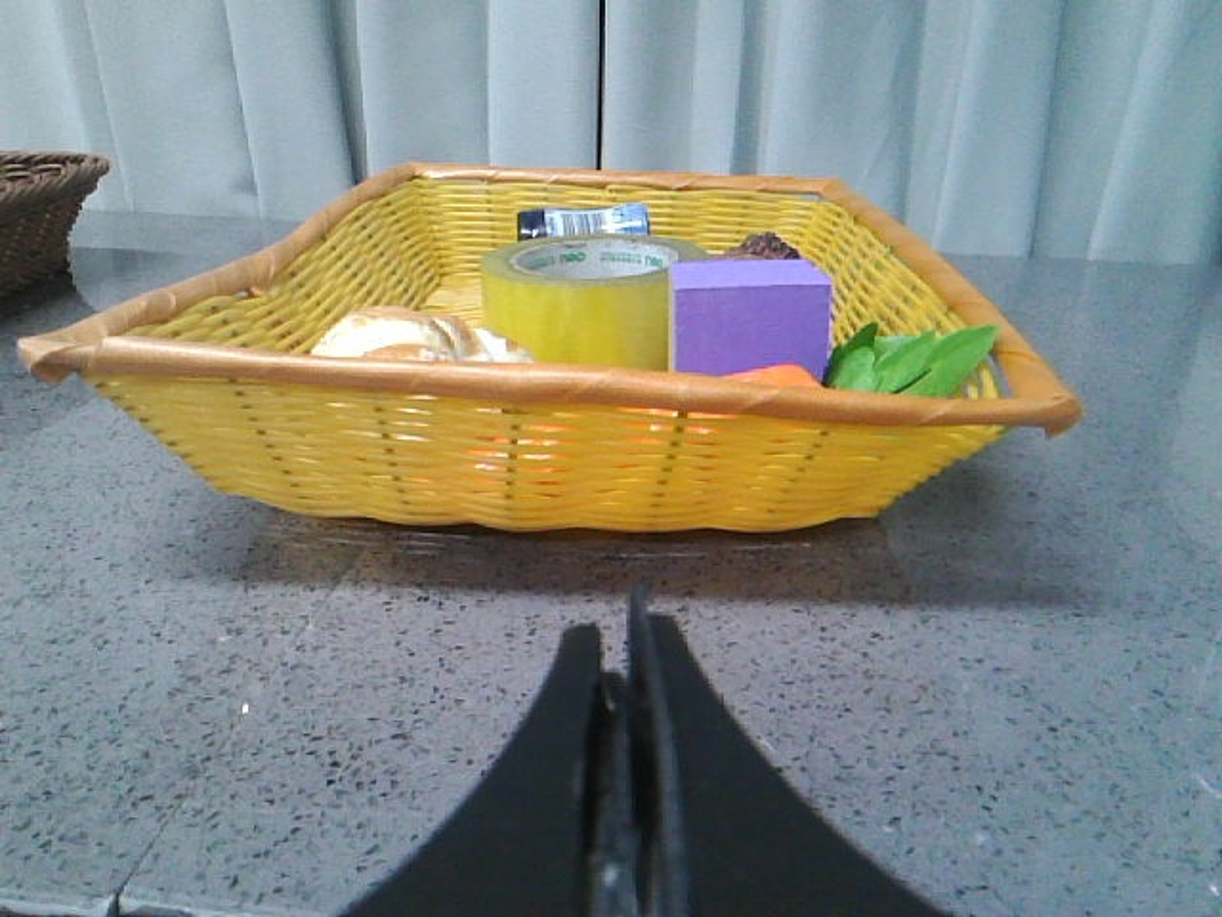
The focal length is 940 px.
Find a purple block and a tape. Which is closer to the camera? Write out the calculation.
Purple block: at (747, 316), depth ≈ 35.5 cm
Tape: at (581, 297), depth ≈ 40.5 cm
Comparison: 35.5 < 40.5
Answer: purple block
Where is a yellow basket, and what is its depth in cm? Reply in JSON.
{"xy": [552, 432], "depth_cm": 26.1}
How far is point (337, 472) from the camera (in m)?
0.278
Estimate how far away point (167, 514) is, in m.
0.334
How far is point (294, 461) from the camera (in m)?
0.276
